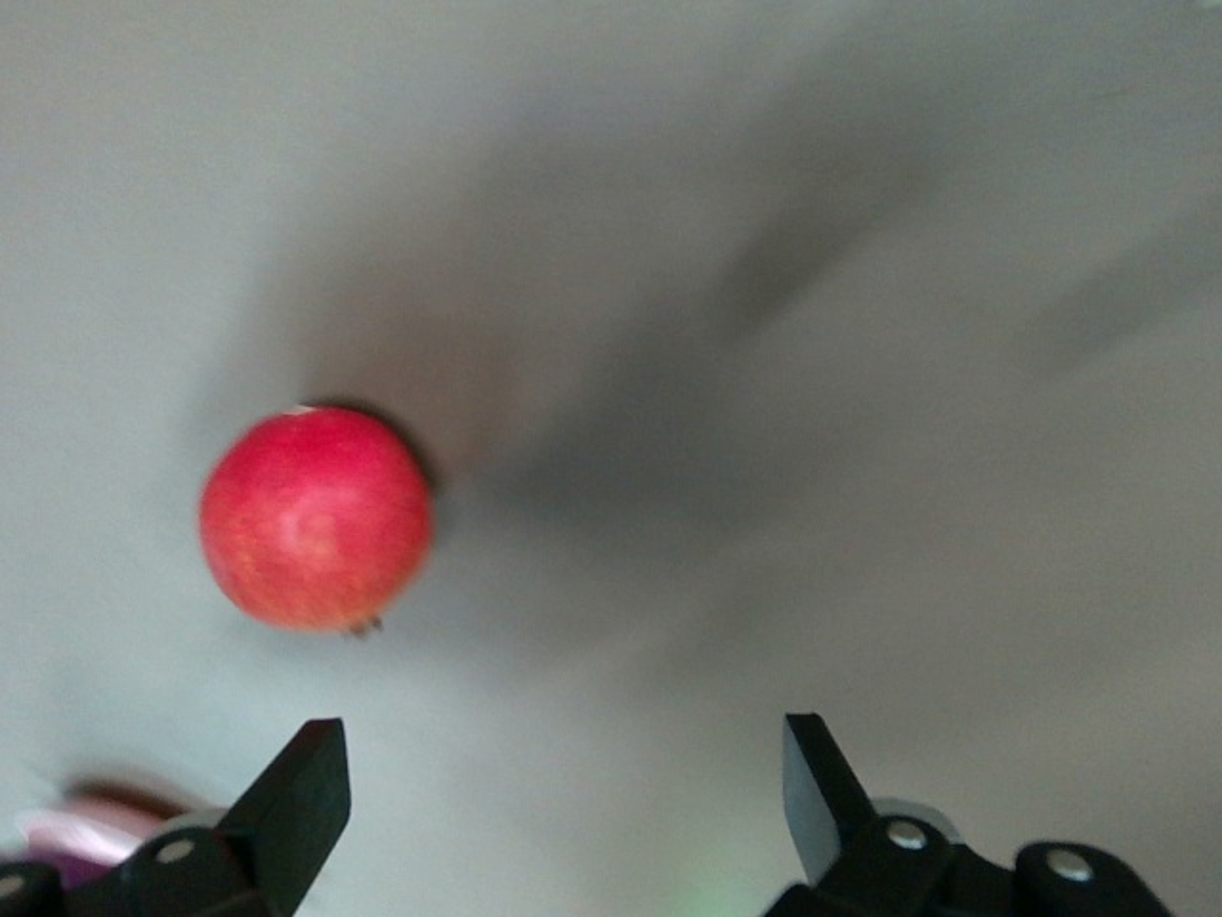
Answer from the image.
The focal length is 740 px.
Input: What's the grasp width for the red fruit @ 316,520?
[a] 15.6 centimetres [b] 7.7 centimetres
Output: b
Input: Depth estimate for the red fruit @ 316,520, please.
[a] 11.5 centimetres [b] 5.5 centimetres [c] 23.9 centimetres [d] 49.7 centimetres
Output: c
